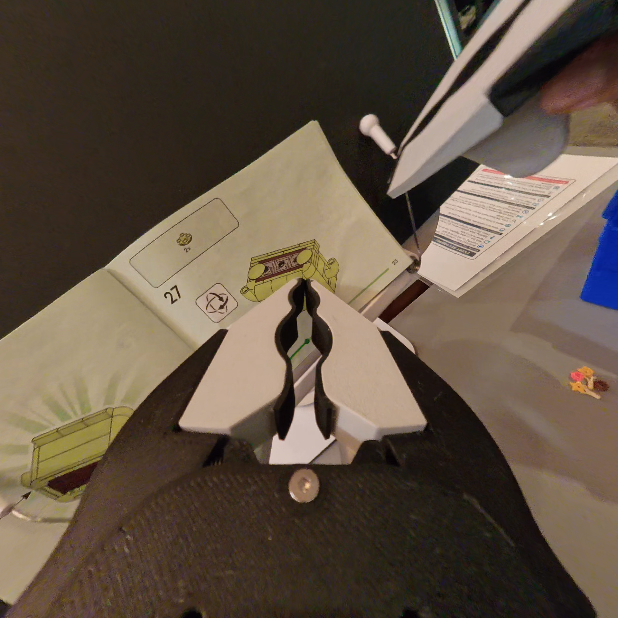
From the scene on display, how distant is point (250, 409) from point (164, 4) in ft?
0.554

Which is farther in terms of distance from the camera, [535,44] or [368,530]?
[535,44]

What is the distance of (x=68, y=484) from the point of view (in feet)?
0.411

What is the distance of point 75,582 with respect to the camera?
0.130 feet

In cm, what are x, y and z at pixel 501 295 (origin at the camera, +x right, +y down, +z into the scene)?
(21.1, -1.5, 28.4)

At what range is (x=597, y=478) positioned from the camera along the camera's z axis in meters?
0.179

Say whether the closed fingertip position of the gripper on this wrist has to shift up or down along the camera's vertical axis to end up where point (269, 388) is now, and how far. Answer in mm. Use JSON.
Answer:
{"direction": "down", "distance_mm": 37}

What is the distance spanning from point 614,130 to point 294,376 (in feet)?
6.697

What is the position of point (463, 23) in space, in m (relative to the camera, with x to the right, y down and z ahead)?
(0.956, -1.771, 1.610)

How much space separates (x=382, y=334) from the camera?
0.312ft

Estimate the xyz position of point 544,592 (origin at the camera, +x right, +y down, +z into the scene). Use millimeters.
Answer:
(35, 42, 39)

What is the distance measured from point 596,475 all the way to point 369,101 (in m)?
0.291

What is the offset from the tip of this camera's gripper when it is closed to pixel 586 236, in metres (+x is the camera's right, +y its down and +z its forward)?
(0.306, -0.065, 0.133)

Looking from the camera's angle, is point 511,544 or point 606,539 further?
point 606,539

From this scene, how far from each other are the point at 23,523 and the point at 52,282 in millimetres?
114

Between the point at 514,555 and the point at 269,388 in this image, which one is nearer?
the point at 514,555

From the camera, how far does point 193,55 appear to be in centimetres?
11.8

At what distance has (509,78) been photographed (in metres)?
0.094

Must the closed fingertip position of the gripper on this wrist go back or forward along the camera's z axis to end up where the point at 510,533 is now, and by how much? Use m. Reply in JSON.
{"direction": "back", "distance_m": 0.105}

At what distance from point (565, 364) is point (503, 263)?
131 millimetres

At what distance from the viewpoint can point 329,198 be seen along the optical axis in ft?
0.517

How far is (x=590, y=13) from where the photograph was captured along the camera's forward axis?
75 millimetres

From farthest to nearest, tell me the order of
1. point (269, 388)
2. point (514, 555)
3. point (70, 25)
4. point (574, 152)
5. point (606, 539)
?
point (574, 152) > point (606, 539) > point (70, 25) > point (269, 388) > point (514, 555)

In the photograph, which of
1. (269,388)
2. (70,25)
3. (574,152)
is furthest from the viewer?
(574,152)

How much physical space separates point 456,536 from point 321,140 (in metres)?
0.173

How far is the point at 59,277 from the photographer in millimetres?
114

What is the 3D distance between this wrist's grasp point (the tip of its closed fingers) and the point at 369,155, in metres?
0.091
